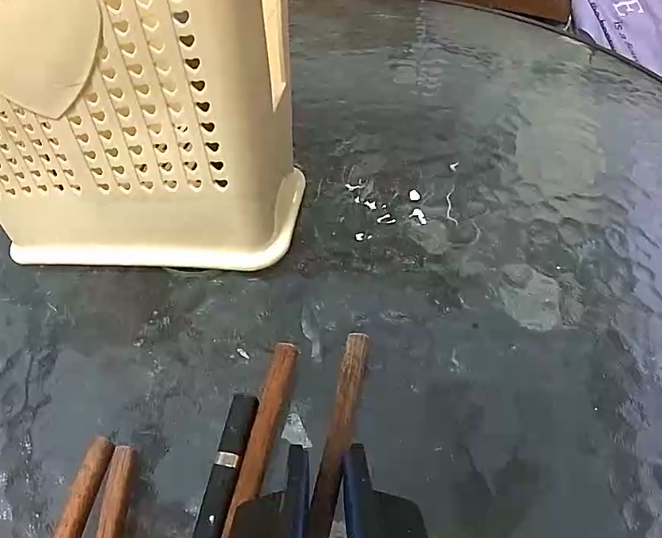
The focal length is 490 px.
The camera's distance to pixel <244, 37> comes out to 120 millimetres.
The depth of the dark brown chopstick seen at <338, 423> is 134 millimetres.
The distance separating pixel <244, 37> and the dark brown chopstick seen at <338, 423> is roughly 111 millimetres.
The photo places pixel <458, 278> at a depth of 175 millimetres.
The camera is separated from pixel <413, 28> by 372 millimetres.
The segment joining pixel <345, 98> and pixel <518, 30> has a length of 226 millimetres.
